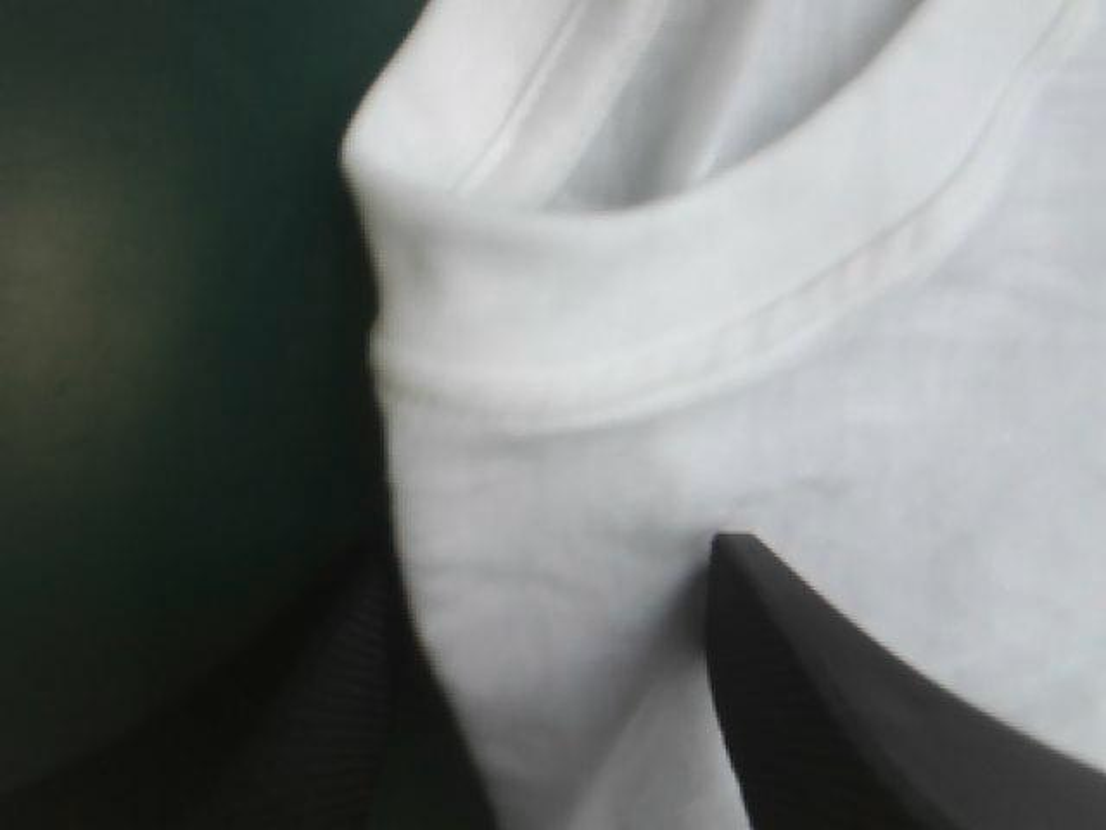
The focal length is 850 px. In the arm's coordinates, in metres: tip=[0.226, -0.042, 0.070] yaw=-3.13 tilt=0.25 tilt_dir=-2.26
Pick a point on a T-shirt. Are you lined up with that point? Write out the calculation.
T-shirt: at (716, 353)
Spot straight below the gripper: (557, 596)
Gap right in the image ≈ 0.023 m
Gap up in the image ≈ 0.034 m
Image right, in the arm's axes = (cos(yaw), sin(yaw)) = (cos(-3.13), sin(-3.13)) = (-1.000, -0.012)
Image up, in the arm's axes = (-sin(yaw), cos(yaw)) = (0.012, -1.000)
Move = gap right × image right + gap up × image up = 0.023 × (-1.000, -0.012) + 0.034 × (0.012, -1.000) = (-0.023, -0.034) m
Goal = tip + move = (0.226, -0.042) + (-0.023, -0.034) = (0.203, -0.076) m
Distance to move = √((-0.023)² + (-0.034)²) = 0.041 m
Lined up (within 0.02 m)? 0.041 ≥ 0.02, so no
